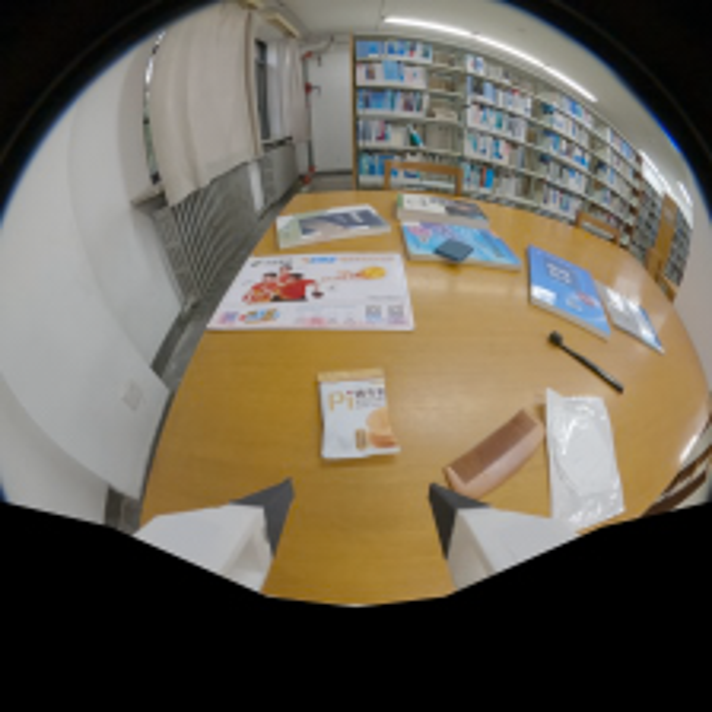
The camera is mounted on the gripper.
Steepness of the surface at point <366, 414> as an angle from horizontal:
4°
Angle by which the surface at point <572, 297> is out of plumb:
89°
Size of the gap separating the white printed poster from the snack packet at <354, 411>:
0.086 m
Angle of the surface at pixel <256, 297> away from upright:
90°
